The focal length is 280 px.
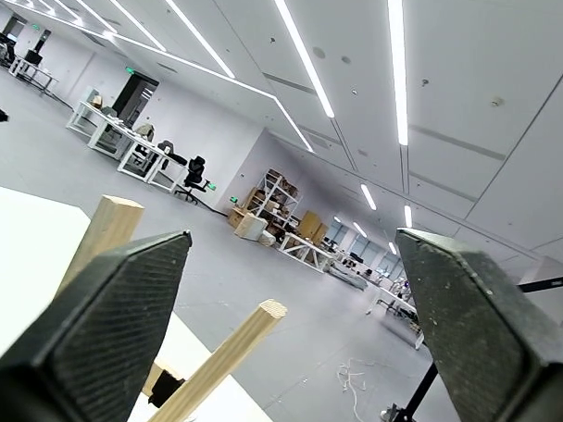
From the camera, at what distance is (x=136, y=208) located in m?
0.247

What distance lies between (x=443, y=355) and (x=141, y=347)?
0.077m

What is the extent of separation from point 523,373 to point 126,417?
0.084 metres

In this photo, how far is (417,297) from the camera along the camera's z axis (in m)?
0.085

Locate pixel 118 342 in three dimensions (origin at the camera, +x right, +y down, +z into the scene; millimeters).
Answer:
(-35, 28, 60)

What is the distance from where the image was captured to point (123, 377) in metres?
0.061

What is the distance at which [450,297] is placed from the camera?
0.067 meters

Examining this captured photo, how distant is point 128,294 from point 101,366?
15 mm

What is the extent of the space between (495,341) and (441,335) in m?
0.019

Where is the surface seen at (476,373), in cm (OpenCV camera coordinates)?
(4.2, 3.5, 5.9)

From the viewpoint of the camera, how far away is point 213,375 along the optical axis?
20.3 cm

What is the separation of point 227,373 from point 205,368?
17 mm

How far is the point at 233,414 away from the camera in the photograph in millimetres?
405

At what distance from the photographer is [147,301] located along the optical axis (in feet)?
0.239

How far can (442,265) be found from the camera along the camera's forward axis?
6.9cm

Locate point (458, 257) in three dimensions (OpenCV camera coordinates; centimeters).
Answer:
(4.2, 1.1, 6.5)

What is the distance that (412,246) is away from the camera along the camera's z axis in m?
0.088
